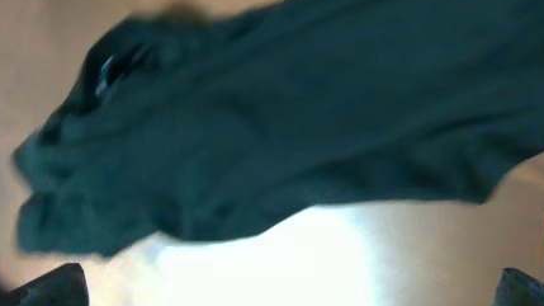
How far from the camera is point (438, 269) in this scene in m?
0.335

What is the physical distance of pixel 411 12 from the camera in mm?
318

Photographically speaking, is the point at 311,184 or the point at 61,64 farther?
the point at 61,64

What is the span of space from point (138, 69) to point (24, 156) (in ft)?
0.589

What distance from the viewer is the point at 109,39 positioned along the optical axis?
15.99 inches

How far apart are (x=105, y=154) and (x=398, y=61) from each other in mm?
259

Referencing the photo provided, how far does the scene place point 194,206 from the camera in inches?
14.57

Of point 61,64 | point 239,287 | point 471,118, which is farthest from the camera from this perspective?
point 61,64

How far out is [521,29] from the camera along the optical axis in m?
0.294

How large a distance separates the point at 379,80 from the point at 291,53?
0.076 m

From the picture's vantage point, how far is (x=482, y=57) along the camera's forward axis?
30.6 cm

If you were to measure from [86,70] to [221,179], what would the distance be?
18.4 cm

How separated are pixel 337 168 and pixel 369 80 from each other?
0.249 ft

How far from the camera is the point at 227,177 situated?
352 mm

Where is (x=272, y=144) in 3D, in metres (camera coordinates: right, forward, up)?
(0.000, 0.338, 0.007)

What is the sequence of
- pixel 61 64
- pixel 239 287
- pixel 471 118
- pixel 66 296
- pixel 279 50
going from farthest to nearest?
pixel 61 64 → pixel 239 287 → pixel 279 50 → pixel 471 118 → pixel 66 296

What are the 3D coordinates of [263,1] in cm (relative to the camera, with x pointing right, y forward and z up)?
(-0.8, 37.0, 13.6)

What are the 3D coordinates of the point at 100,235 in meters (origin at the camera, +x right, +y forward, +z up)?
(-0.169, 0.415, -0.082)

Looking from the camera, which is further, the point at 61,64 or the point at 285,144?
the point at 61,64

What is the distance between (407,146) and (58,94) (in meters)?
0.376

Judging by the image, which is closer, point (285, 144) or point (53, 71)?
point (285, 144)

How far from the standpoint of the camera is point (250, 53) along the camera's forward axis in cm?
35.0

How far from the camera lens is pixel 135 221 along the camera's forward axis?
402 millimetres
